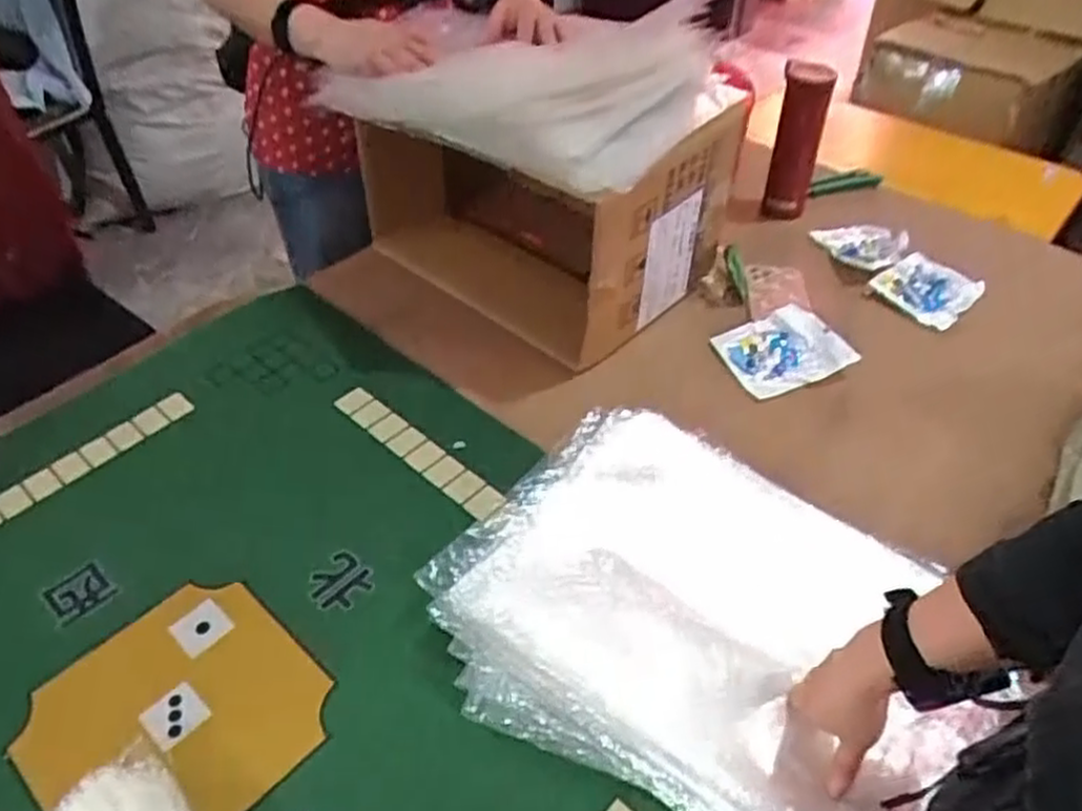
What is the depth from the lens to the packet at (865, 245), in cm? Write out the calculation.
Opposite edges: (808, 234), (907, 250)
Real span parallel to the image plane ≈ 14.3 cm
Span in the image = √((907 − 808)² + (250 − 234)²) = 100 px
Focal length ≈ 790 px
Depth = focal length × real span / span in the image = 790 × 14.3 / 100 = 113.0 cm
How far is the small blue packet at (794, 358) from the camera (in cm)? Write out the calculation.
Opposite edges: (710, 340), (860, 360)
Real span parallel to the image plane ≈ 18.7 cm
Span in the image = √((860 − 710)² + (360 − 340)²) = 151 px
Depth = focal length × real span / span in the image = 790 × 18.7 / 151 = 97.8 cm
